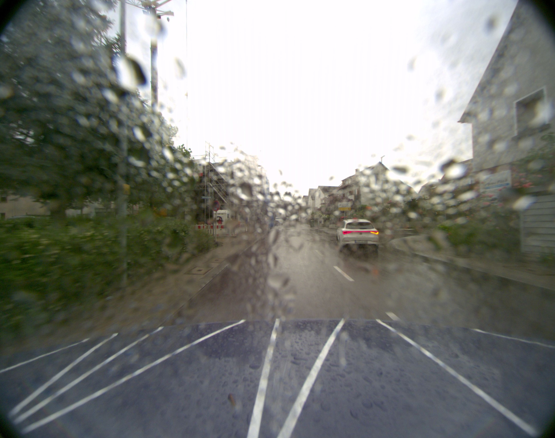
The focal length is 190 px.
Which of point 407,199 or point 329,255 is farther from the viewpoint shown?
point 407,199

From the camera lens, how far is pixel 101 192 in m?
5.42

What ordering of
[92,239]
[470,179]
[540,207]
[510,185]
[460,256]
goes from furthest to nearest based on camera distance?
[470,179] > [510,185] > [460,256] > [540,207] > [92,239]

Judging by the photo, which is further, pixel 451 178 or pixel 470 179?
pixel 451 178

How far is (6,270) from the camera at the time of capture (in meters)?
2.34

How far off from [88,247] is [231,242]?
10018 millimetres

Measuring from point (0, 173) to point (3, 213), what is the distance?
35.7 meters

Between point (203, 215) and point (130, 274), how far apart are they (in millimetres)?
17090

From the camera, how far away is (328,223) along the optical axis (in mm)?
30433

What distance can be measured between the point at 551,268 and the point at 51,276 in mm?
10490

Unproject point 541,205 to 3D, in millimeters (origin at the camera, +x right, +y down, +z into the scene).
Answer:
(7039, -425, 5220)

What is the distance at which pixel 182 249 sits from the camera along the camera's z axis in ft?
21.6

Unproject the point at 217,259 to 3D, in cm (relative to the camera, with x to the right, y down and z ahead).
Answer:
(-250, 156, 798)

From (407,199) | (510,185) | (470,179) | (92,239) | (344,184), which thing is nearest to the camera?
(92,239)

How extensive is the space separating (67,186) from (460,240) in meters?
13.2

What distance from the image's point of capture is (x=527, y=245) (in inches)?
218

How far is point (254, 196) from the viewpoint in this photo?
66.9ft

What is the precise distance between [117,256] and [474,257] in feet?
34.6

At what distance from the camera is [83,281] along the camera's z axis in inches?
126

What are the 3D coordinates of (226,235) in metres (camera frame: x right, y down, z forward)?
(-4.04, 1.11, 15.13)

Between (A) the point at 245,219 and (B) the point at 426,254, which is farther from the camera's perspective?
(A) the point at 245,219

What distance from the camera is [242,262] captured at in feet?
24.5

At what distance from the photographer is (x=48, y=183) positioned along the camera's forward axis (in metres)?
4.58
